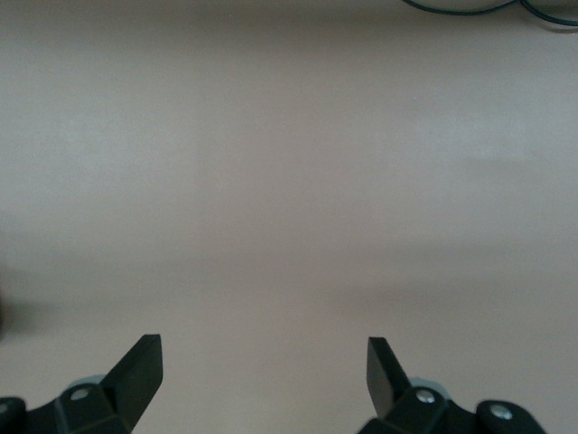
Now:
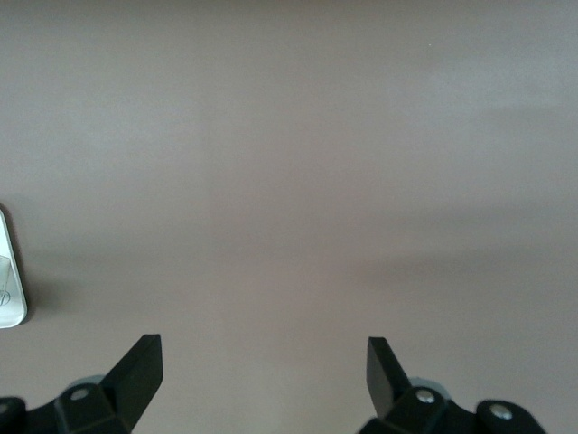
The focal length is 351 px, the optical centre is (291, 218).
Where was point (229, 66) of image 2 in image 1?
[229, 102]
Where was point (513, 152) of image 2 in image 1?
[487, 199]
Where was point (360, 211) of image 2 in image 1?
[345, 246]
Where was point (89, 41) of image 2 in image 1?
[94, 68]
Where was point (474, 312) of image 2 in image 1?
[449, 348]
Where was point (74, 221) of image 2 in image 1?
[60, 242]
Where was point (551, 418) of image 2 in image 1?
out of view
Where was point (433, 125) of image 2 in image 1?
[416, 170]
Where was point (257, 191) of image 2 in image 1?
[247, 222]
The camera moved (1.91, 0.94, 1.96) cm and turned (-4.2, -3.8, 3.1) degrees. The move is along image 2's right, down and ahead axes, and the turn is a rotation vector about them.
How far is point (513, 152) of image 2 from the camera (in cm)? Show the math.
Match in image 1: (487, 199)
Lens distortion: small
Without the rotation = (487, 199) rotated by (4.2, 3.8, -3.1) degrees = (518, 160)
Disparity in y = 160 − 152 = 8 px, too small to triangulate
Depth by eye ≈ 54.4 cm
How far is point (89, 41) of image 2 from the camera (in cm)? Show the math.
Match in image 1: (94, 68)
Lens distortion: small
Without the rotation = (94, 68) rotated by (4.2, 3.8, -3.1) degrees = (109, 53)
Disparity in x = 109 − 89 = 20 px
Pixels from centre = 109 − 291 = -182 px
Depth = (focal length × move right − pixels from centre × move ahead) ÷ disparity = (351 × 1.91 − (-182) × 1.96) ÷ 20 = (670.41 − (-356.72)) ÷ 20 = 1027.13 ÷ 20 = 51.4 cm
